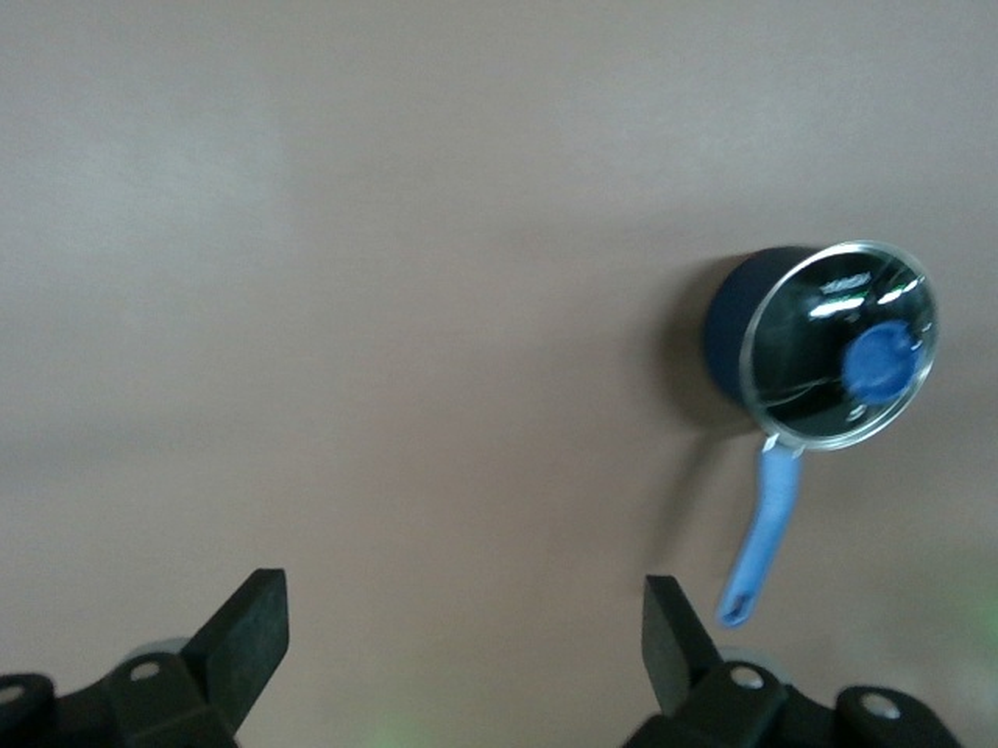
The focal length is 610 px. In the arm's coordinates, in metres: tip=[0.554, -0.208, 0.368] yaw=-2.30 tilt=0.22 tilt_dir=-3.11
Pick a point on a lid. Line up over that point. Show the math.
Lid: at (839, 342)
Where the gripper would land: (426, 350)
Error right in the picture ≈ 0.332 m
Error up in the picture ≈ 0.007 m
Picture right, in the arm's axes = (cos(yaw), sin(yaw)) = (cos(-2.30), sin(-2.30)) = (-0.666, -0.746)
Picture up, in the arm's axes = (-sin(yaw), cos(yaw)) = (0.746, -0.666)
Move = error right * picture right + error up * picture up = 0.332 * (-0.666, -0.746) + 0.007 * (0.746, -0.666) = (-0.216, -0.252) m
Target = tip + move = (0.554, -0.208) + (-0.216, -0.252) = (0.338, -0.460) m
Distance to move = sqrt((-0.216)^2 + (-0.252)^2) = 0.332 m
Lined up already (within 0.02 m)? 0.332 >= 0.02, so no
